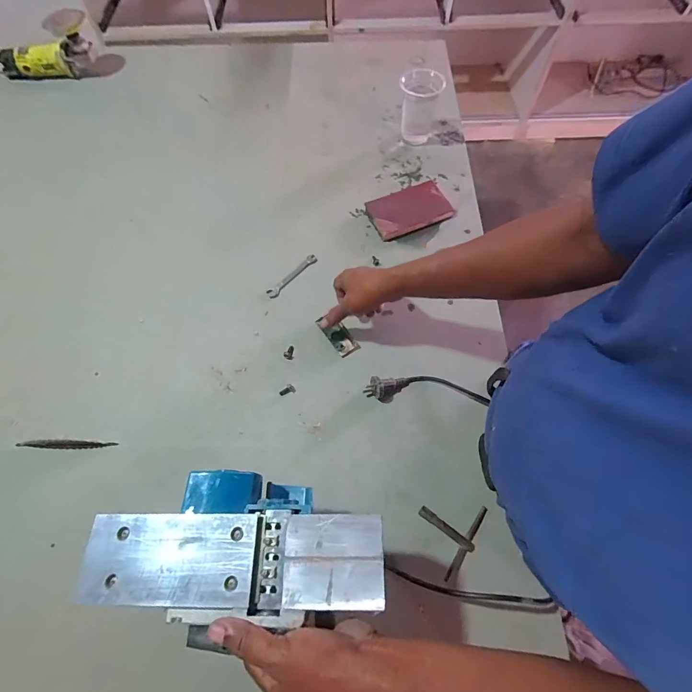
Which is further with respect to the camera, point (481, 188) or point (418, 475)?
point (481, 188)

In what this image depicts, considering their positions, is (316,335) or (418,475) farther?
(316,335)

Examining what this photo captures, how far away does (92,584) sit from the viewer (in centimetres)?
35.0

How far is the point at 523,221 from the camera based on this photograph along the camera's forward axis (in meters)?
0.399

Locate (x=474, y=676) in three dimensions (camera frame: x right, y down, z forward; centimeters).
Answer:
(9.7, 25.1, 28.4)

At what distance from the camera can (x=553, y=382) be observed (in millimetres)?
313

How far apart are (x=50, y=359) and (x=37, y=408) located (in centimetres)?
9.1

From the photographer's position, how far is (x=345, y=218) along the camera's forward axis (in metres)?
0.739

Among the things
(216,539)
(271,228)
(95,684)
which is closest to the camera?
(216,539)

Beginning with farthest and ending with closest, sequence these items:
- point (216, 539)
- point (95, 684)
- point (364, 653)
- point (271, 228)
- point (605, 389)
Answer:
point (271, 228) > point (95, 684) > point (216, 539) > point (364, 653) > point (605, 389)

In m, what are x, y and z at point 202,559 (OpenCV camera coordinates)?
(-0.134, 0.200, 0.349)

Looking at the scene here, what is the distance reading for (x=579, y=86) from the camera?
2.101 meters

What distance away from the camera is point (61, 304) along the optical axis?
69.2cm

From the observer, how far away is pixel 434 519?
1.648ft

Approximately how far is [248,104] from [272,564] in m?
0.984

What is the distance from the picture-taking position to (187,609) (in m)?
0.337

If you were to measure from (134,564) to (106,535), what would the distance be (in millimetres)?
44

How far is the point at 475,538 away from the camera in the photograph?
0.497 m

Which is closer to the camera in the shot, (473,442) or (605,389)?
(605,389)

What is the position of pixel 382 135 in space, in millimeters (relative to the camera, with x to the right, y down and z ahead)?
(84, -479, 849)

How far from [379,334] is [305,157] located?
0.441m

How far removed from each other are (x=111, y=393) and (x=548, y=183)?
7.418ft

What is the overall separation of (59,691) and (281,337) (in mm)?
483
